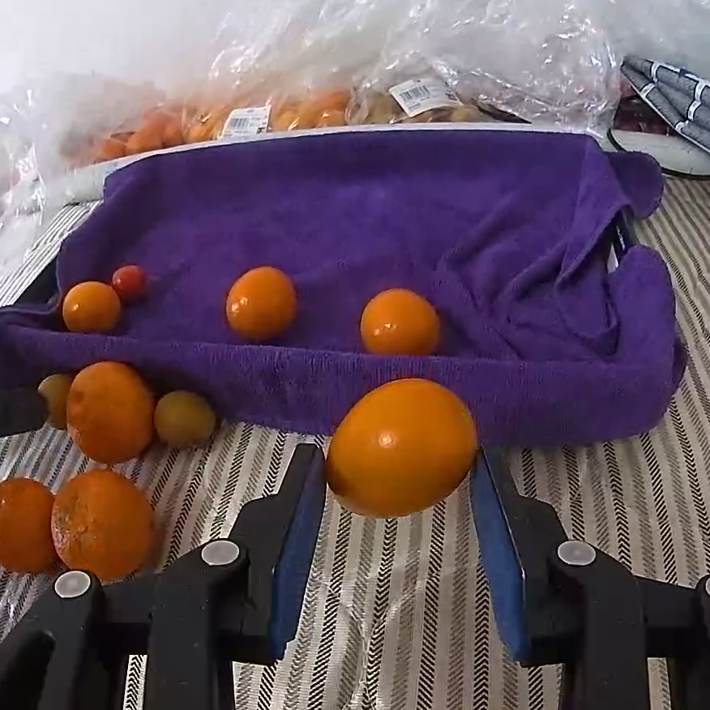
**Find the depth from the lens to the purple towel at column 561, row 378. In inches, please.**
Around 6.1 inches

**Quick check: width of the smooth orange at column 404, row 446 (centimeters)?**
Around 3.7 centimeters

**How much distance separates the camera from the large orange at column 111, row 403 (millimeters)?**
Around 171 millimeters

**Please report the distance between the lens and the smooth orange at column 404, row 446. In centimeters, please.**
Around 10.8 centimeters

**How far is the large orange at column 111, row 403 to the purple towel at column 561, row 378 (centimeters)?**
Around 16.5 centimeters

